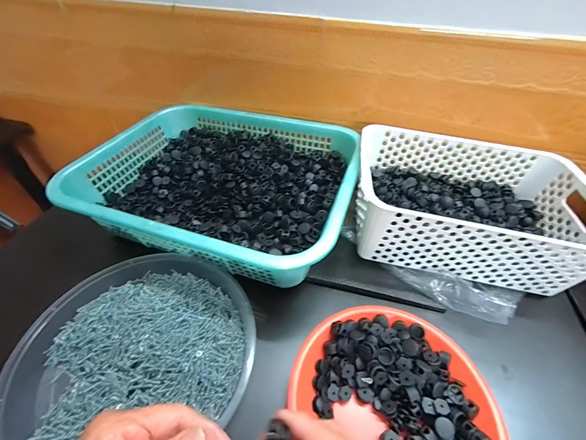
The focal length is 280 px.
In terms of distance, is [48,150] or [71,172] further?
[48,150]

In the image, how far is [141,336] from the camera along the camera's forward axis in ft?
0.98

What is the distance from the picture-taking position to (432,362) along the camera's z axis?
0.940ft

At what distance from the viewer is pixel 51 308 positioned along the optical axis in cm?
31.6

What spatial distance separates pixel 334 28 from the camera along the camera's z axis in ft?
1.34

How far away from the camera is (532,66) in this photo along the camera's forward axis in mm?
374

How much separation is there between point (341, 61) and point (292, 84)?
3.63 inches

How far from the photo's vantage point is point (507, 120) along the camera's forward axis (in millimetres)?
431

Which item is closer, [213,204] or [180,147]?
[213,204]

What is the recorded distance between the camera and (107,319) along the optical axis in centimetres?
31.7

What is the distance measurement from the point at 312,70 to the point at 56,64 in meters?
0.92

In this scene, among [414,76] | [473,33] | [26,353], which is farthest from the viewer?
[414,76]

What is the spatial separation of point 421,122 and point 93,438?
0.54 metres

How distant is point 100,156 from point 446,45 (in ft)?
1.74

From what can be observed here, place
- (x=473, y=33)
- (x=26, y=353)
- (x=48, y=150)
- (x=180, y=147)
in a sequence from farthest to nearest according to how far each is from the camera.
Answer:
(x=48, y=150)
(x=180, y=147)
(x=473, y=33)
(x=26, y=353)

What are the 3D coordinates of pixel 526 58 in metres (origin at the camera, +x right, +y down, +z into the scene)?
(0.309, -0.215, 0.370)

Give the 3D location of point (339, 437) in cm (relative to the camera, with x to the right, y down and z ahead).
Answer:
(3.0, 13.9, 17.9)

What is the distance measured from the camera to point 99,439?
16.7 centimetres

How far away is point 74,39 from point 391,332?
1.19 m

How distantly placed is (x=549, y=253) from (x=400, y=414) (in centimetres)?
24.1

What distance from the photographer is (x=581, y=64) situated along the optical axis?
0.36 m

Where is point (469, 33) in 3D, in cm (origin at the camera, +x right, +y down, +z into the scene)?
(23.6, -25.0, 37.3)
